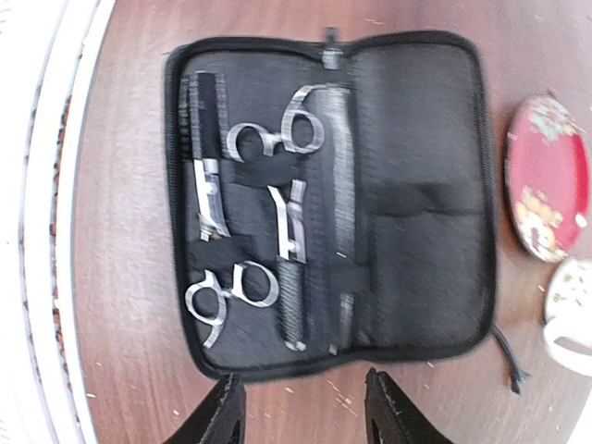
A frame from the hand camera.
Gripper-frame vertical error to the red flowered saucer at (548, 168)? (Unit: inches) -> 1.5 inches up
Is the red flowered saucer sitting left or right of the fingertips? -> Right
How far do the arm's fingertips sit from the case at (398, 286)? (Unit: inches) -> 4.8 inches
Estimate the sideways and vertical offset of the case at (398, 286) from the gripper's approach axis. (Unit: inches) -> 2.4 inches right, then 1.2 inches down
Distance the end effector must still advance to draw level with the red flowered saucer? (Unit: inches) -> 6.9 inches
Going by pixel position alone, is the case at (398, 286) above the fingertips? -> Yes
